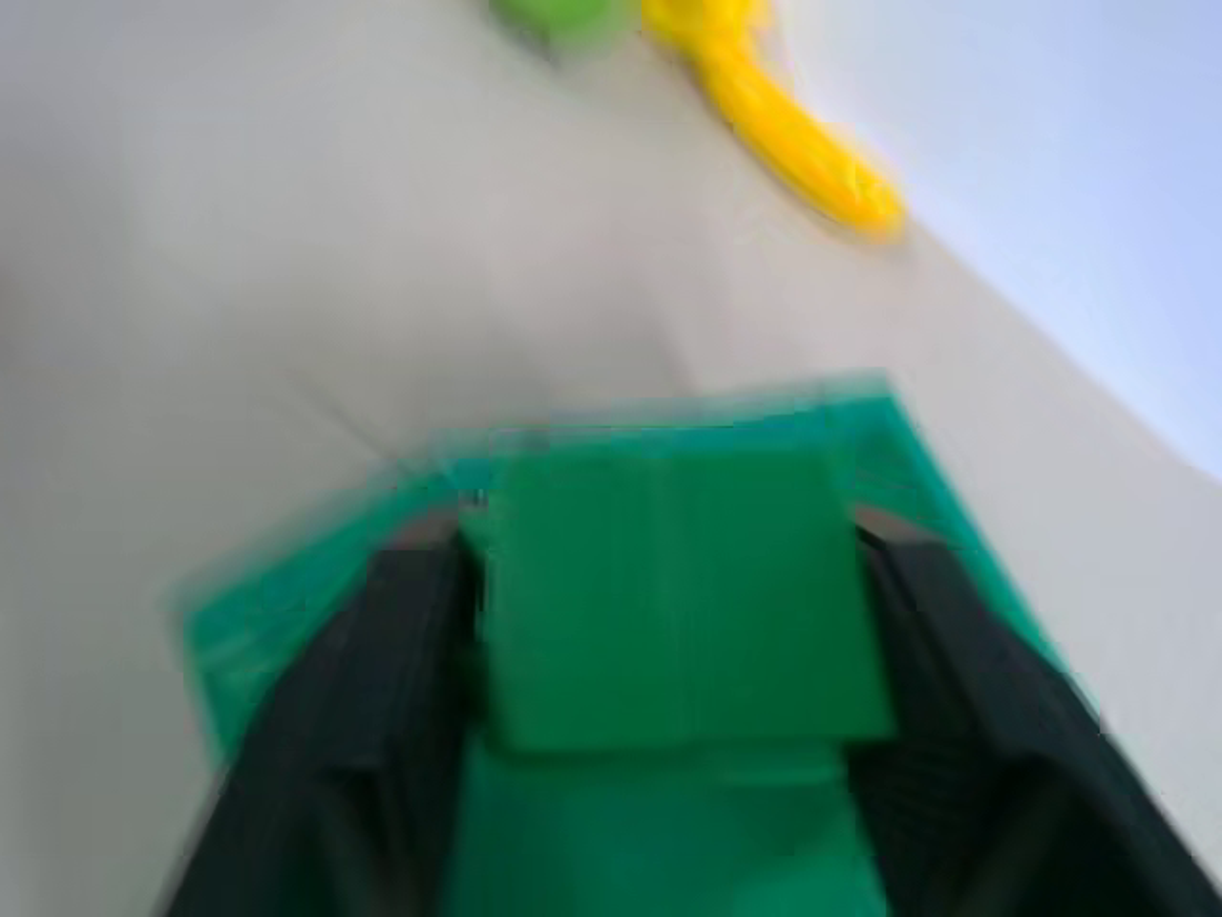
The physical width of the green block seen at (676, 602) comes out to 37 millimeters.
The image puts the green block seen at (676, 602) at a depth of 73 millimeters.
